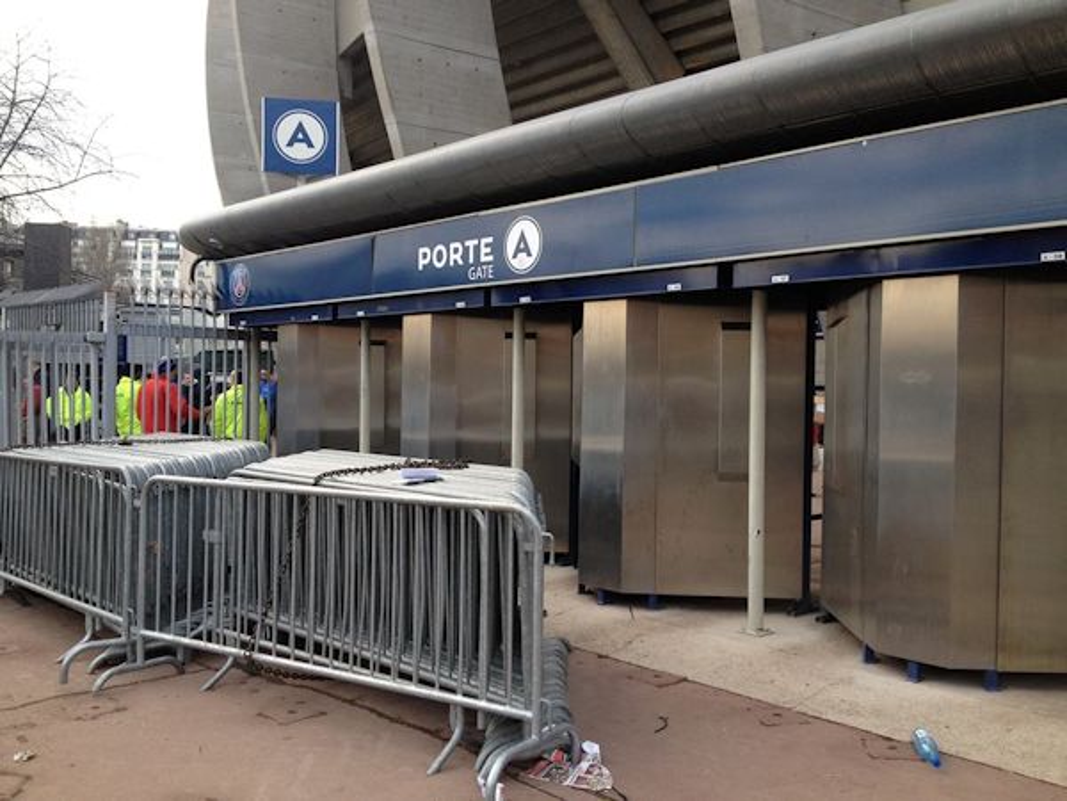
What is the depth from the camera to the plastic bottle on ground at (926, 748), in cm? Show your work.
Opposite edges: (919, 728), (935, 768)
True size across the line of sight ≈ 19.0 cm
Apparent size = √((935 − 919)² + (768 − 728)²) = 43 px
Focal length ≈ 930 px
Distance from the camera = focal length × true size ÷ apparent size = 930 × 19.0 ÷ 43 = 410.9 cm
